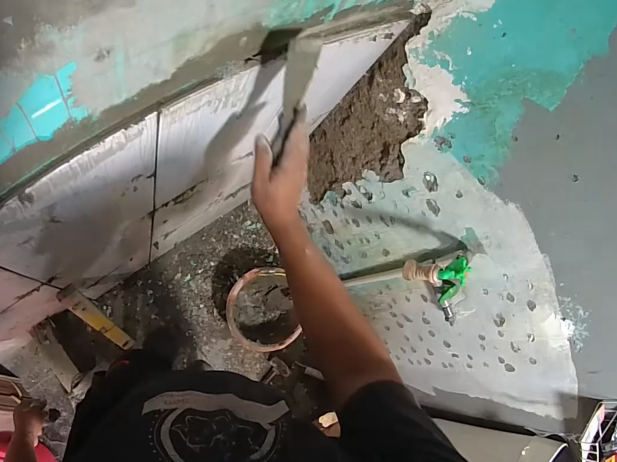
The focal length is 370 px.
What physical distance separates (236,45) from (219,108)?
0.352ft

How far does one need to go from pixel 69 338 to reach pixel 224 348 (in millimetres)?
580

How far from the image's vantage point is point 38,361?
1036 millimetres

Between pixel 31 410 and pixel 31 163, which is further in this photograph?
pixel 31 410

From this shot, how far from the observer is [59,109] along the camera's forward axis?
227 millimetres

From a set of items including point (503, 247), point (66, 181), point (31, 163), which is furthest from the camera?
point (503, 247)

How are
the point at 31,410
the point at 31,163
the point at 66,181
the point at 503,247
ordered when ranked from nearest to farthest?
1. the point at 31,163
2. the point at 66,181
3. the point at 31,410
4. the point at 503,247

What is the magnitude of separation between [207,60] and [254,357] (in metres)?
1.21

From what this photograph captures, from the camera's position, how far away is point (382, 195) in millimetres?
928

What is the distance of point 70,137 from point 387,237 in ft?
2.85

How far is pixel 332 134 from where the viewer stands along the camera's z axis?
0.95m

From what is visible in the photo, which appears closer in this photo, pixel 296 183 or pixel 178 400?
pixel 178 400

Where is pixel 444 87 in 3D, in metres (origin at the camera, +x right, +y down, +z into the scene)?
(0.269, -0.264, 0.614)

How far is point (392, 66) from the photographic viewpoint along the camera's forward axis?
67.7 cm

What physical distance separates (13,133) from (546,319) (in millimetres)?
943

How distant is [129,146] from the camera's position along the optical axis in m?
0.35

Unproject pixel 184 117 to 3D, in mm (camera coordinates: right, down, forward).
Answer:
(-136, -133, 388)

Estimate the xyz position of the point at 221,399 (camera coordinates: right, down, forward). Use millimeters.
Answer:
(-75, 158, 309)

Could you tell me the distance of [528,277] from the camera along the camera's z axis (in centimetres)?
67.9

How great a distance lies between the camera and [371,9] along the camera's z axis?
0.48 m

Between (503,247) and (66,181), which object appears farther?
(503,247)

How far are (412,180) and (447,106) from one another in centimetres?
21.6

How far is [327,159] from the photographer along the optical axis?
1023 millimetres
